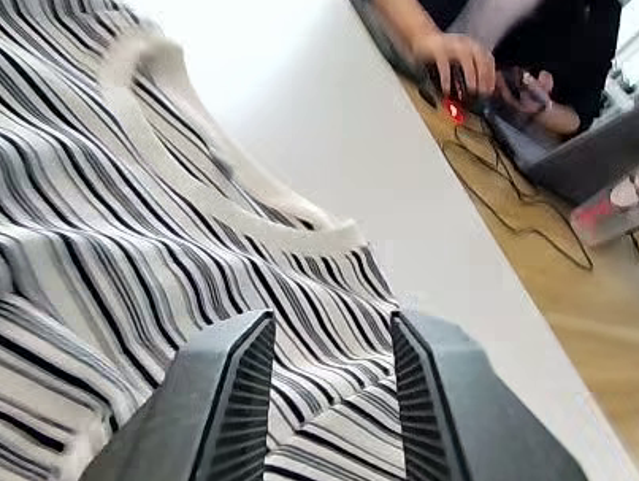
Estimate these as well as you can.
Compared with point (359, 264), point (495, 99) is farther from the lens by 0.529 meters.
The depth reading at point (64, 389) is 0.148 meters.
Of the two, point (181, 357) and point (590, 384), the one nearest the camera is point (181, 357).
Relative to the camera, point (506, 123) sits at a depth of 0.756 meters.
